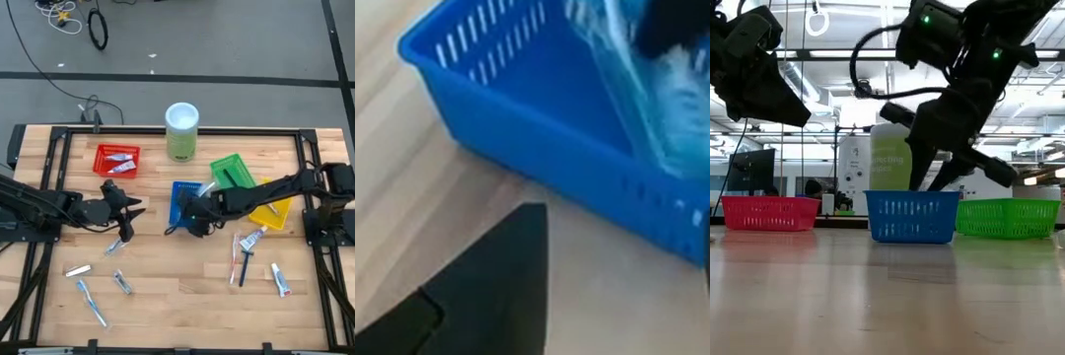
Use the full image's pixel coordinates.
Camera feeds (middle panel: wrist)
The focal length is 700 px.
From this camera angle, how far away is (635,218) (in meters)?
0.26

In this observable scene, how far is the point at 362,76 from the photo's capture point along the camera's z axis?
12.92 inches

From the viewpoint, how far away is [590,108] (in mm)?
315

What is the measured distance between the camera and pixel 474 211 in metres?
0.28

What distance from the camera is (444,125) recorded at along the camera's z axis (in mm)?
311

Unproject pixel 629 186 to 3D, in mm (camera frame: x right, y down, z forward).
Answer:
(34, 3, 244)

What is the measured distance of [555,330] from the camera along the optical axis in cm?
25.5

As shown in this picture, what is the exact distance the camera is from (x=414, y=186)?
0.29 m

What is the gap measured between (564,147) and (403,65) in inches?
4.81

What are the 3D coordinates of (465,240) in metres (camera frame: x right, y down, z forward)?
(-0.026, 0.024, 0.278)

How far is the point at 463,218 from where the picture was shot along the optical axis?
0.28m

